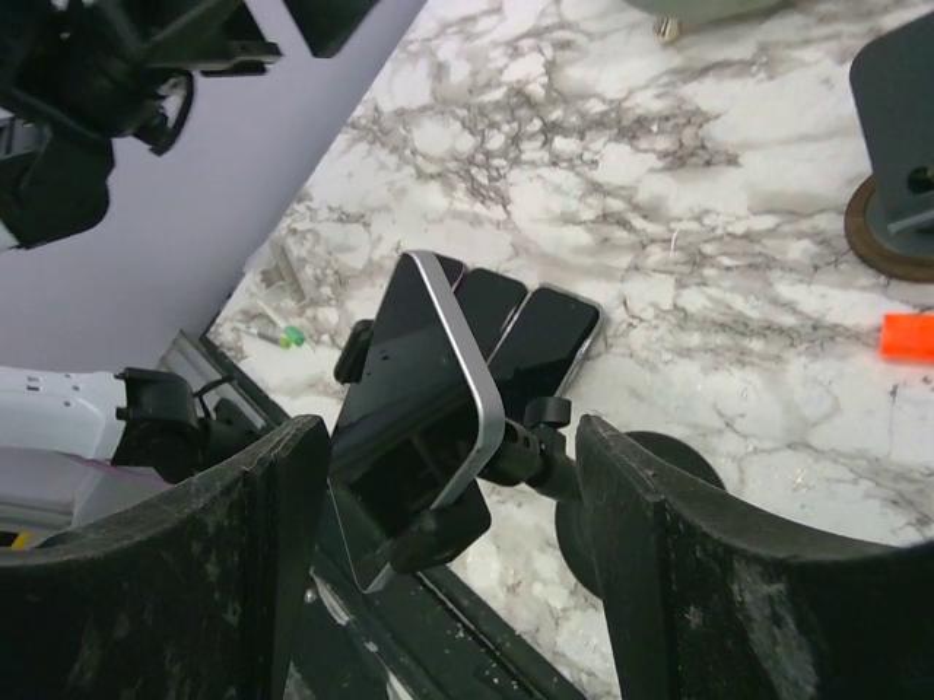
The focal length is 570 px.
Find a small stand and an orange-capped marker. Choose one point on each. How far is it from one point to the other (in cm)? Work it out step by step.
Small stand: at (890, 212), depth ≈ 30.3 cm
Orange-capped marker: at (907, 339), depth ≈ 31.6 cm
Difference in the image plane ≈ 7.0 cm
Depth difference = 31.6 − 30.3 = 1.3 cm
Straight-line distance = √(difference in the image plane² + depth difference²) = √(7.0² + 1.3²) = 7.1 cm
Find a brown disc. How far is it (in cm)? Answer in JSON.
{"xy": [899, 266], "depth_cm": 33.9}
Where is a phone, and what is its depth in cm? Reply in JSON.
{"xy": [540, 353], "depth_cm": 45.0}
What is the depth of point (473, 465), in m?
0.158
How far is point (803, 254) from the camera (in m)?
0.380
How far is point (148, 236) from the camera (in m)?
0.729
